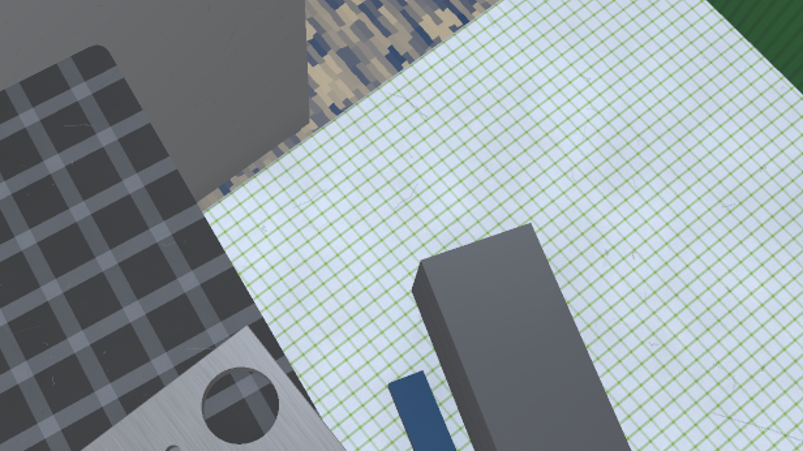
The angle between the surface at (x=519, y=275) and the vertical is 90°.
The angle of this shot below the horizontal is 70°.
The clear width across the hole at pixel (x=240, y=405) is 0.040 m.
